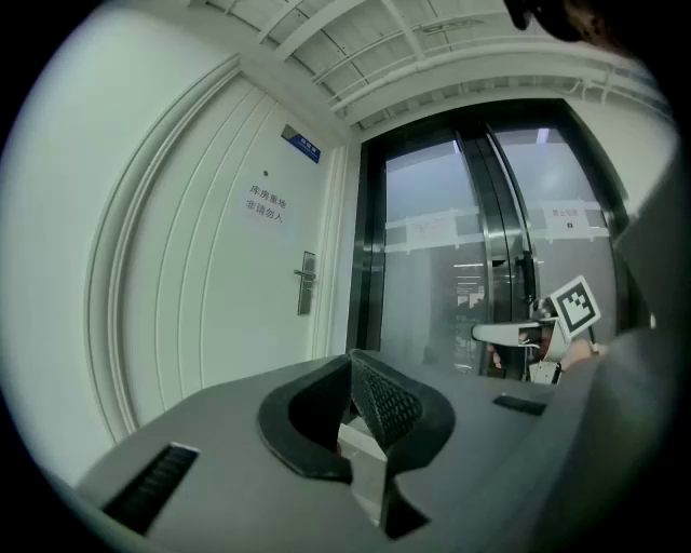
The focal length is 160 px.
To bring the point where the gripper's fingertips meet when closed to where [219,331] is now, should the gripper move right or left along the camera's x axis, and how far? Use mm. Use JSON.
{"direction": "left", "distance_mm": 489}

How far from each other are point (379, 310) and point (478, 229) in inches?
32.30

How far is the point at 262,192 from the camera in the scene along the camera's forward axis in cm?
65.7

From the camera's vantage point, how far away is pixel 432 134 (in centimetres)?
105.0

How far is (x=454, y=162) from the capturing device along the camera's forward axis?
92.7 centimetres

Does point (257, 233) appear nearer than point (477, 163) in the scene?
Yes

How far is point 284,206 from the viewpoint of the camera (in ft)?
2.471

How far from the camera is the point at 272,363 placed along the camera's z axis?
26.08 inches

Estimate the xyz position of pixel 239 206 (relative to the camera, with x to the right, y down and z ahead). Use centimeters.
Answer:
(-45.2, -28.6, 57.5)

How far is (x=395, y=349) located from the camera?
98.9 cm

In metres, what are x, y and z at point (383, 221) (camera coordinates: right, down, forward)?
(0.276, -0.411, 1.199)

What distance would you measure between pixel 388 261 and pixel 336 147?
3.175 ft

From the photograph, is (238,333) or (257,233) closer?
(238,333)

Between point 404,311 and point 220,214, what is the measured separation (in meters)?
1.094

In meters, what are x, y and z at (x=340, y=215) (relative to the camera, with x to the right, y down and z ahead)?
(-0.046, -0.386, 1.010)

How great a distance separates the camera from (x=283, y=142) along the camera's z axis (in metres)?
0.722

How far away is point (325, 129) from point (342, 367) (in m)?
1.405

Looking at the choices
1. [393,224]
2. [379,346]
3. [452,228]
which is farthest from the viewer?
[393,224]

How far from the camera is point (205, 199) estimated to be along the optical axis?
464 millimetres

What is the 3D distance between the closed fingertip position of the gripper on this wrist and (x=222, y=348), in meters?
0.663

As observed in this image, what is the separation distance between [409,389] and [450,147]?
5.202 ft

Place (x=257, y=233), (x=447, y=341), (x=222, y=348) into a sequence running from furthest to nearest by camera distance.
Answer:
(x=447, y=341) → (x=257, y=233) → (x=222, y=348)

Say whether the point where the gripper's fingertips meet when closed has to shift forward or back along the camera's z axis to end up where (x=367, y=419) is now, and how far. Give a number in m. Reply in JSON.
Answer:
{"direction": "back", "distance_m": 0.027}

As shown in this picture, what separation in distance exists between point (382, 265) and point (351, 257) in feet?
0.756

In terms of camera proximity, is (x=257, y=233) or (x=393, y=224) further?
(x=393, y=224)

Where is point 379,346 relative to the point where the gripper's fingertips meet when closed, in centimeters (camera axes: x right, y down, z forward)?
(20.8, 43.2, 94.1)

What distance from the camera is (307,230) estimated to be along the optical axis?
87.2 centimetres
